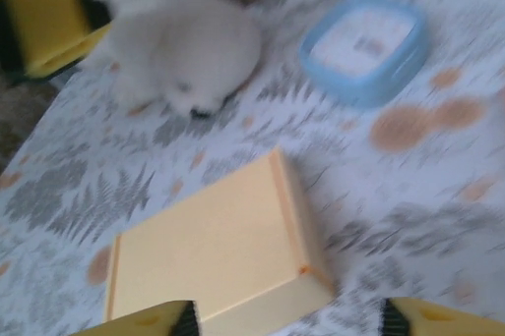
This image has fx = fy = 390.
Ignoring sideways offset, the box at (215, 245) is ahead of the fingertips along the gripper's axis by 13.6 centimetres.
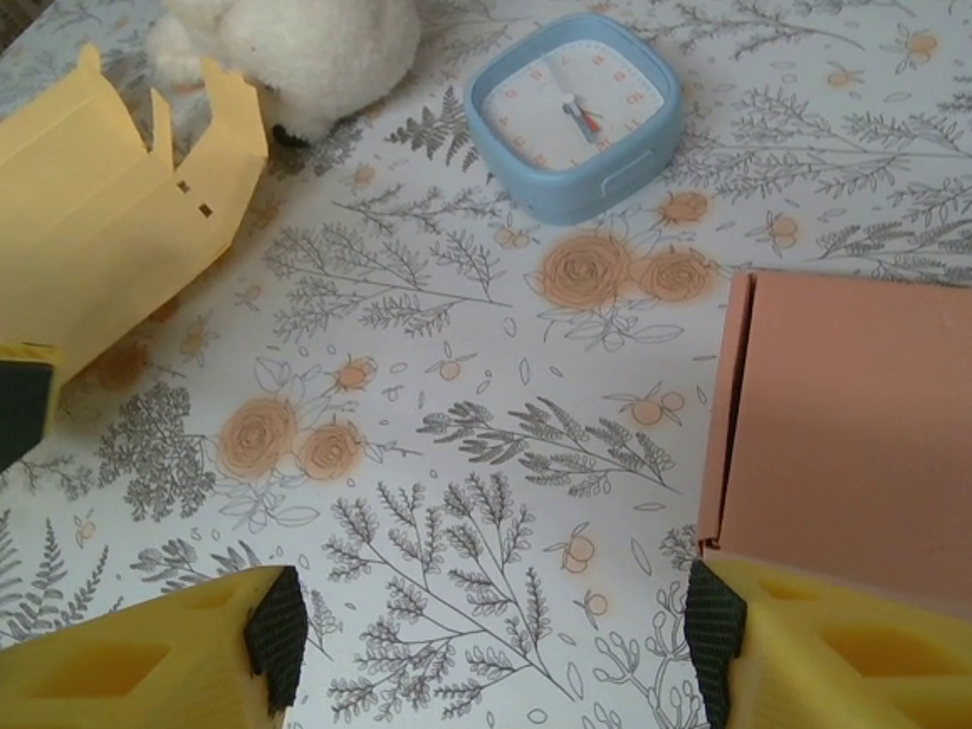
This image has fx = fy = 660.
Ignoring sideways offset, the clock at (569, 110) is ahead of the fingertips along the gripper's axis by 26.2 centimetres.
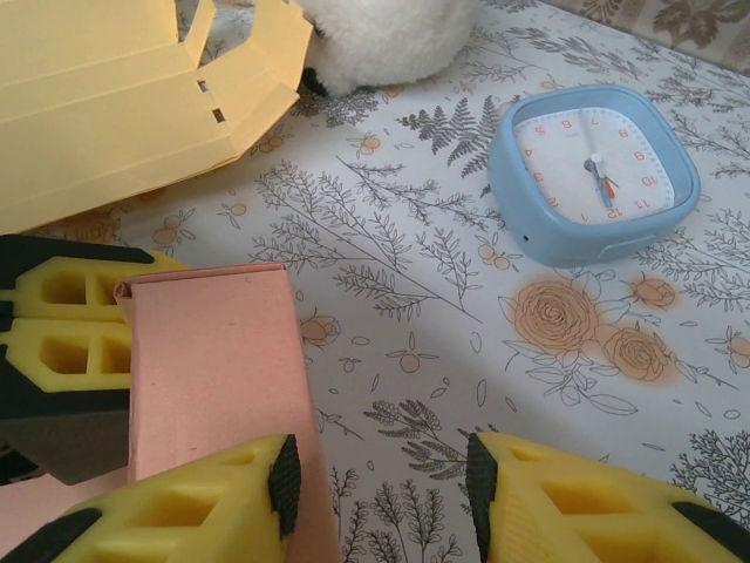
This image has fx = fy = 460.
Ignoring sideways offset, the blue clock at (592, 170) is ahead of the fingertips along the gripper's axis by 16.8 centimetres.
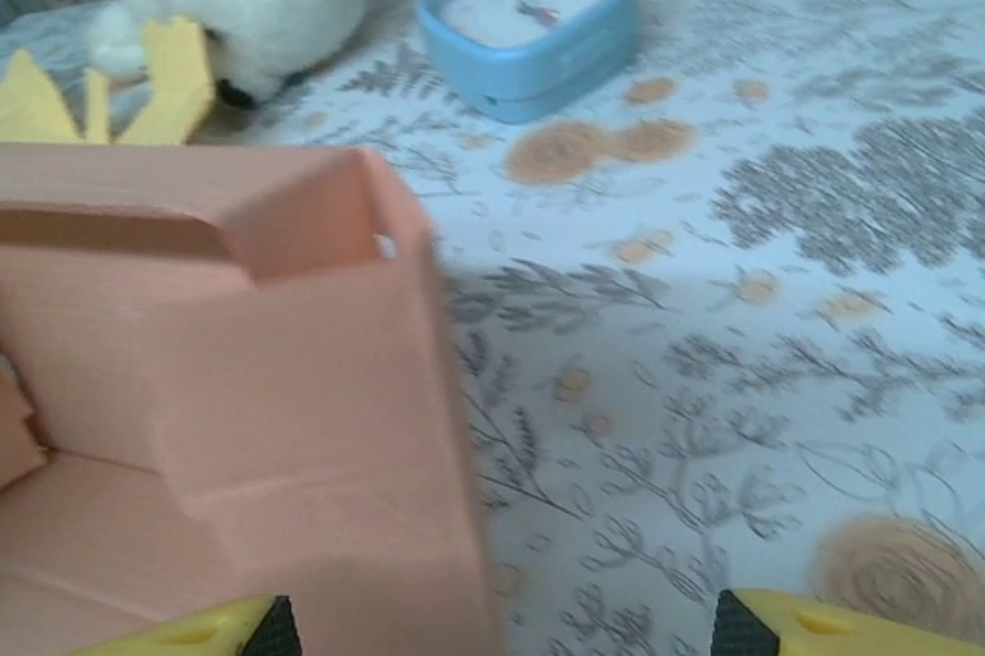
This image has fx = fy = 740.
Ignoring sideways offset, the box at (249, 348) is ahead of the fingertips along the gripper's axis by 1.8 centimetres.
